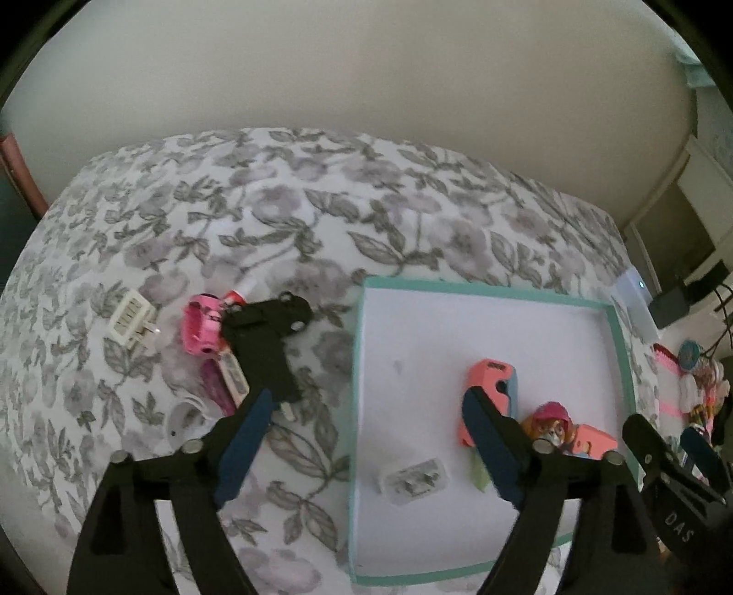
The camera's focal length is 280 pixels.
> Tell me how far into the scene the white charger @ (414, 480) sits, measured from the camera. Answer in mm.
146 millimetres
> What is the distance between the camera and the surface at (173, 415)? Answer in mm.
187 millimetres
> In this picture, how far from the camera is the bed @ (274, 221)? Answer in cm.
28.1 centimetres
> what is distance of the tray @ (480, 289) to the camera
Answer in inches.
9.1 inches
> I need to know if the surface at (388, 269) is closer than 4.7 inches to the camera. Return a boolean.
False
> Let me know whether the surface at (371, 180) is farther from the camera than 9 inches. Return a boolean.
True
